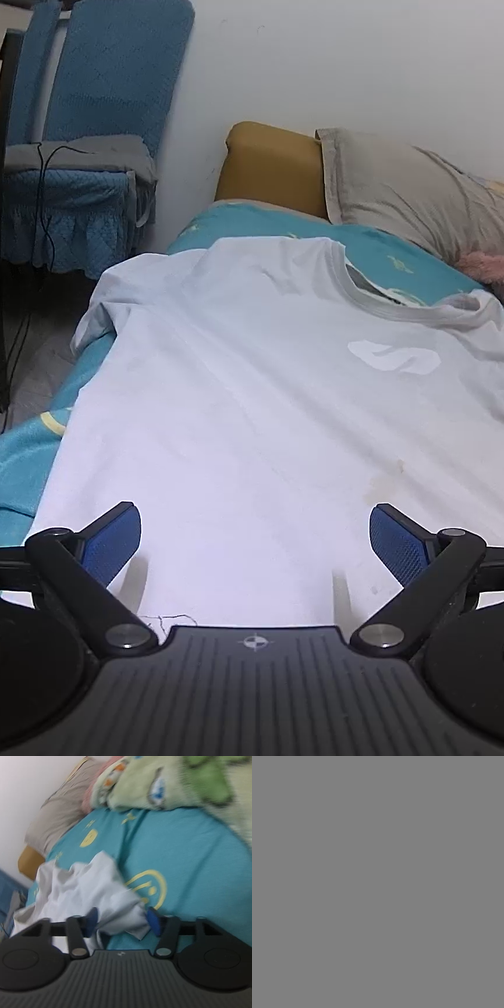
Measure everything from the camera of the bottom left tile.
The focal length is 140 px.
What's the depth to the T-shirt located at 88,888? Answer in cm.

21.1

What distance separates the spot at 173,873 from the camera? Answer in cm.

16.7

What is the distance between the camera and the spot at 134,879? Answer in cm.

21.1

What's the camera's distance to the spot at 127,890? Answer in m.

0.183

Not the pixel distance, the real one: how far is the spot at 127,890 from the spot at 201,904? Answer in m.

0.093

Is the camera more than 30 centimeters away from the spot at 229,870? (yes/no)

no

